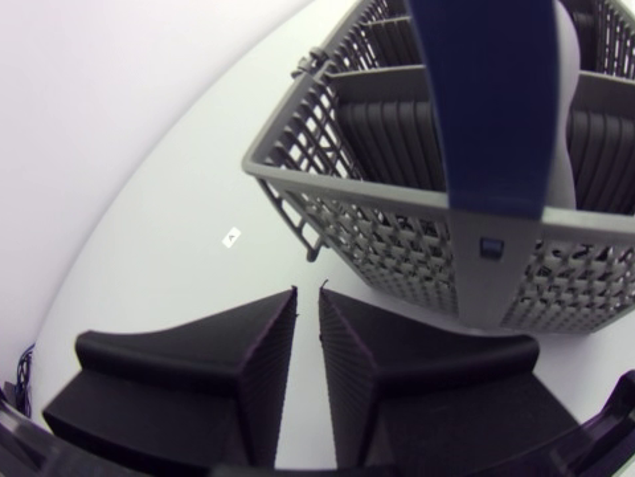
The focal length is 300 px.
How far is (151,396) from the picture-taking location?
36 millimetres

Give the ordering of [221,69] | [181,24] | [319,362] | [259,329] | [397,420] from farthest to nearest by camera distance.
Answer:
[221,69], [181,24], [319,362], [259,329], [397,420]

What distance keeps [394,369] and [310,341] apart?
0.150 metres

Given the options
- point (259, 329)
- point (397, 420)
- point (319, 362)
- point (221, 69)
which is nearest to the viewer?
point (397, 420)

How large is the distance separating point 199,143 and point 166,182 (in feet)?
0.244

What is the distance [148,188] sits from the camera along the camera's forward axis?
0.411 meters

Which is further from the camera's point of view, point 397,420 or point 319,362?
point 319,362

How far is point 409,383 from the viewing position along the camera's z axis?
4.0 centimetres

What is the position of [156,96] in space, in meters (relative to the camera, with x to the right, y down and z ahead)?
(-0.309, -0.270, 0.470)

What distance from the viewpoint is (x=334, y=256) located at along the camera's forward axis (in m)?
0.205

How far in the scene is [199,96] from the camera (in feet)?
1.739

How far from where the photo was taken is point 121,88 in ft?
1.354

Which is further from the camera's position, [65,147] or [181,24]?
[181,24]

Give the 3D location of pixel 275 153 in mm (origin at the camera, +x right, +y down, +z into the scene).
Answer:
(-17, -35, 121)

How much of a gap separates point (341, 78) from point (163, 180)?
36.2cm

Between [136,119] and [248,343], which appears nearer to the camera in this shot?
[248,343]

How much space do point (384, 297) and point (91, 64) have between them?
583 mm

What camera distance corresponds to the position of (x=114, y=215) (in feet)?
1.445

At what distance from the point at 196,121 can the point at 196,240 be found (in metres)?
0.271

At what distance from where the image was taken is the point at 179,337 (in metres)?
0.050

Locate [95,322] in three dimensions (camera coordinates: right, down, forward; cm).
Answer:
(-29.8, 12.1, 31.5)

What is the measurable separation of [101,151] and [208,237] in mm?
371

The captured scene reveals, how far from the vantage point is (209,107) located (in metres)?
0.456
